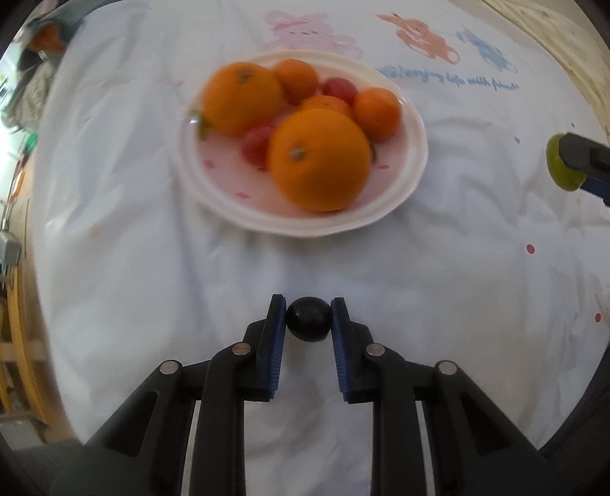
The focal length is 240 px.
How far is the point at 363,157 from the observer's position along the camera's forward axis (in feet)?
0.412

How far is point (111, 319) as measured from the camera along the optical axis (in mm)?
123

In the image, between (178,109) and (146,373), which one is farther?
(178,109)

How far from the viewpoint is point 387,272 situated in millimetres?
153

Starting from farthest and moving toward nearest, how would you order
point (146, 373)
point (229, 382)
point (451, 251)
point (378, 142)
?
point (378, 142)
point (451, 251)
point (146, 373)
point (229, 382)

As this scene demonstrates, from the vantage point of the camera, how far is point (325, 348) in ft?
0.454

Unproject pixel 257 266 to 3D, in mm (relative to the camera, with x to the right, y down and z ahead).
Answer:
(-30, 11, 148)

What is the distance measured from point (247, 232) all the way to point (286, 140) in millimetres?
64

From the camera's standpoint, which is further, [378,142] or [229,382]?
[378,142]

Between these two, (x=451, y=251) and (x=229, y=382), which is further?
(x=451, y=251)

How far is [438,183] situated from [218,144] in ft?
0.588

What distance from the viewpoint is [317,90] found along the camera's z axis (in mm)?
176

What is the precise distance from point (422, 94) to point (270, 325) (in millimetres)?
251

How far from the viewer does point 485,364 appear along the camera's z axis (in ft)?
0.404

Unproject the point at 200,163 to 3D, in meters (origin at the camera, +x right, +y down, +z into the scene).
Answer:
(-0.075, -0.060, 0.153)

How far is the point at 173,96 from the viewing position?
0.178 metres

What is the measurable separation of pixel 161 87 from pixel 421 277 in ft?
0.988

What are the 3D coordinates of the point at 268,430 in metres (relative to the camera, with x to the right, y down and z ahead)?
(-0.023, 0.114, 0.117)

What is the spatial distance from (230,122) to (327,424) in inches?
8.49

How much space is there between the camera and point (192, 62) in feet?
0.628

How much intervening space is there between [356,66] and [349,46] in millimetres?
68

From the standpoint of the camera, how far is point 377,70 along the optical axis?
19.6 centimetres

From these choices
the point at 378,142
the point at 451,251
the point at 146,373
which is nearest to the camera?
the point at 146,373
